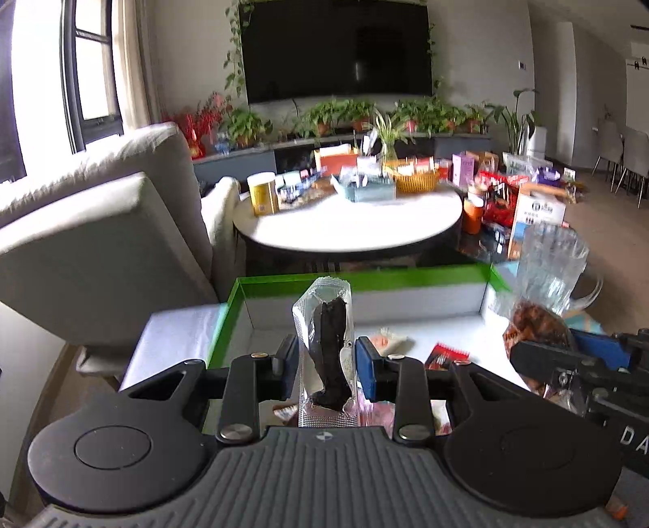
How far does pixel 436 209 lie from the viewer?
2.799ft

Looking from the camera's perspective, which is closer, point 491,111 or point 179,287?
point 179,287

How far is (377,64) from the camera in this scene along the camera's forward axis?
2070mm

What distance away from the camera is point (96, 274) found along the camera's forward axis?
45.3 cm

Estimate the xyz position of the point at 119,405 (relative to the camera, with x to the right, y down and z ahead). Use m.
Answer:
(-0.054, 0.035, 0.061)

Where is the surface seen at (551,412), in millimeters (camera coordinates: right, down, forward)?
(56, 35, 54)

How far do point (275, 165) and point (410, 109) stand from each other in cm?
122.3

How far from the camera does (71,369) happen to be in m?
0.900

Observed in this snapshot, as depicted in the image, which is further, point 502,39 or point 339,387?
point 502,39

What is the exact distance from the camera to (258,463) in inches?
1.99

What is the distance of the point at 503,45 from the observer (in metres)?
2.048

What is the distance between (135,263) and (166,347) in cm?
22.5

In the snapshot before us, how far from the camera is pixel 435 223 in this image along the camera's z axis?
0.774m

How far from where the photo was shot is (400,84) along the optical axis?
219.6 cm

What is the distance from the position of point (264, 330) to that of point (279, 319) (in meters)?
0.024

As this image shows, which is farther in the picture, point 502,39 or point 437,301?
point 502,39

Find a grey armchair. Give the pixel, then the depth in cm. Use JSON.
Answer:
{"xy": [101, 243], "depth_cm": 39.5}

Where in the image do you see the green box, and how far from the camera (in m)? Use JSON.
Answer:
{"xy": [283, 284], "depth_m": 0.310}

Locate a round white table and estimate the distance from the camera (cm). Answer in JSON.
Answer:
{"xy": [348, 227], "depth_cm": 78.4}

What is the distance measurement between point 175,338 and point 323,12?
8.422 feet
